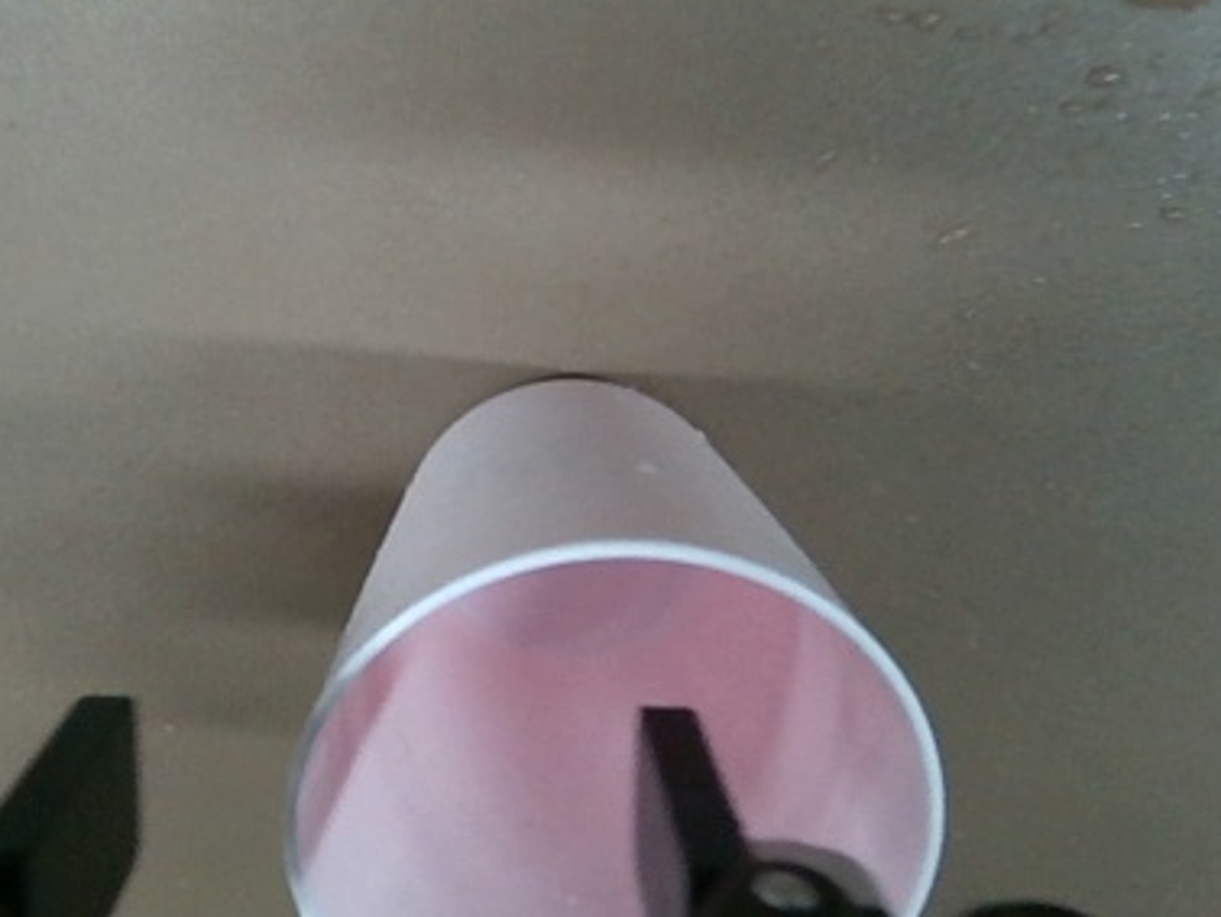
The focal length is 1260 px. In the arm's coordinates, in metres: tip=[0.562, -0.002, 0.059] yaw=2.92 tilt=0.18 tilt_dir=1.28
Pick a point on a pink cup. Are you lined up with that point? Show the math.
Pink cup: at (448, 870)
Going straight down, the gripper lands at: (397, 692)
Error right in the image: about 0.008 m
Error up in the image: about -0.017 m
Image right, in the arm's axes = (cos(yaw), sin(yaw)) = (cos(2.92), sin(2.92)) = (-0.976, 0.220)
Image up, in the arm's axes = (-sin(yaw), cos(yaw)) = (-0.220, -0.976)
Move = error right * image right + error up * image up = 0.008 * (-0.976, 0.220) + (-0.017) * (-0.220, -0.976) = (-0.004, 0.018) m
New position = tip + move = (0.562, -0.002) + (-0.004, 0.018) = (0.558, 0.016) m
Distance to move = sqrt((-0.004)^2 + 0.018^2) = 0.018 m
Lined up (within 0.02 m)? 0.018 < 0.02, so yes
